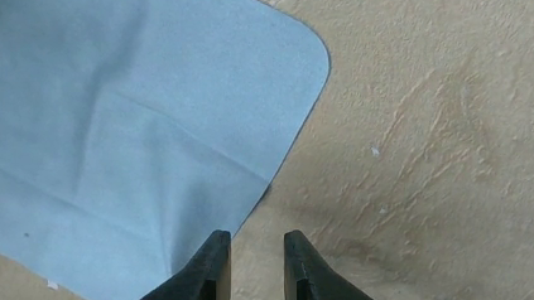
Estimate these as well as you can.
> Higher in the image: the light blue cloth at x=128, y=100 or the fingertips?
In the image, the light blue cloth at x=128, y=100 appears higher than the fingertips.
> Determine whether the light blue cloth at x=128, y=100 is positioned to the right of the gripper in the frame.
No.
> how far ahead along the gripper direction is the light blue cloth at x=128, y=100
0.050 m ahead.
